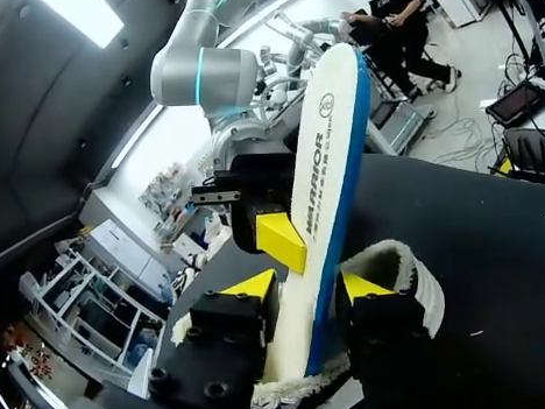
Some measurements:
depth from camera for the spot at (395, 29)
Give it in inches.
60.1 inches.
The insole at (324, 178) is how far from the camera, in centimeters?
10.7 centimeters.
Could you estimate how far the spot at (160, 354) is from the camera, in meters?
0.514 meters.
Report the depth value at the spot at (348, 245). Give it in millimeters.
260 millimeters.
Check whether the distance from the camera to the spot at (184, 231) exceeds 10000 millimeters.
No.
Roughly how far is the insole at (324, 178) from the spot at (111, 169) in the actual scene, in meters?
5.167 meters.
